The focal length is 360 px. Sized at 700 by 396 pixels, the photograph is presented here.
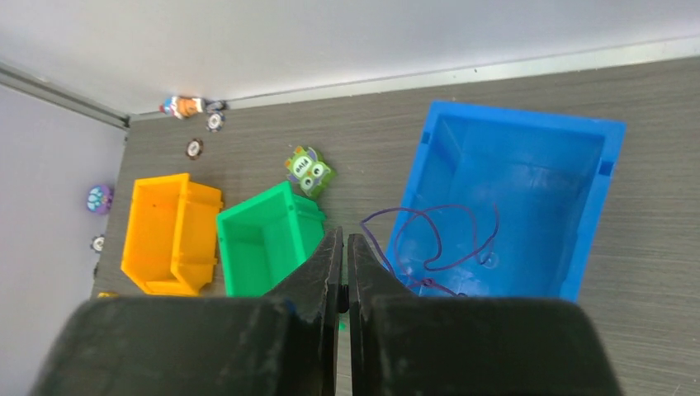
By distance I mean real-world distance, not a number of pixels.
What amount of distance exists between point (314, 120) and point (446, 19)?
0.233 meters

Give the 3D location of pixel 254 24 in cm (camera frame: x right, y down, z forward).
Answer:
(-11.5, -20.6, 41.8)

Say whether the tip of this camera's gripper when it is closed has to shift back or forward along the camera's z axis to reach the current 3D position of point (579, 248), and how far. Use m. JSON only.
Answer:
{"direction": "forward", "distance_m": 0.110}

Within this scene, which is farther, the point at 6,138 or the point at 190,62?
the point at 6,138

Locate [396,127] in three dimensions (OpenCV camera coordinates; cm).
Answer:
(5.8, -9.4, 46.9)

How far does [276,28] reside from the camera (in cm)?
42.2

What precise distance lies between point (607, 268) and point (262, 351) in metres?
0.402

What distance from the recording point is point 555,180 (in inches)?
14.48

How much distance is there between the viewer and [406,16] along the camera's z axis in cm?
37.8

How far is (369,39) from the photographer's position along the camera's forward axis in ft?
1.388

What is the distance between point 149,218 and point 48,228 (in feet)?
0.911

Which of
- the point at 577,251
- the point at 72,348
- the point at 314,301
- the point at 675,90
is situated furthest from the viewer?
the point at 675,90

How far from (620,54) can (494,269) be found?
267 millimetres

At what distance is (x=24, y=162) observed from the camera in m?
0.639

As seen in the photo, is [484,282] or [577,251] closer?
[577,251]

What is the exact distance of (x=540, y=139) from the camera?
0.311 m

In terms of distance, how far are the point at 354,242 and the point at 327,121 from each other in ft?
1.363

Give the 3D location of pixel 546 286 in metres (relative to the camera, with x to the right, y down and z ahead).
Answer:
(0.193, 0.087, 0.352)

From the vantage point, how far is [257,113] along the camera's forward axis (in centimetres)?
58.4

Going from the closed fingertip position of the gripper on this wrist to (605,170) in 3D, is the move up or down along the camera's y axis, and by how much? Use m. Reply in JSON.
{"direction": "up", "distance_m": 0.038}

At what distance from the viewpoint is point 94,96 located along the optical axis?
687mm

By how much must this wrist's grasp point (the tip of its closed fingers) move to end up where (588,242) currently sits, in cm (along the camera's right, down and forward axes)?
(17.7, 1.5, 11.0)

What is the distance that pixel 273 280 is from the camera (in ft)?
1.642

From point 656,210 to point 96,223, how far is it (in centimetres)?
92.7

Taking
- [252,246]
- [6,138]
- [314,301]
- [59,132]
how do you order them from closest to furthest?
[314,301] → [252,246] → [6,138] → [59,132]

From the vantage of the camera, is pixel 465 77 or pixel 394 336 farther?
pixel 465 77

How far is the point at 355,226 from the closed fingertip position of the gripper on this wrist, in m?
0.317
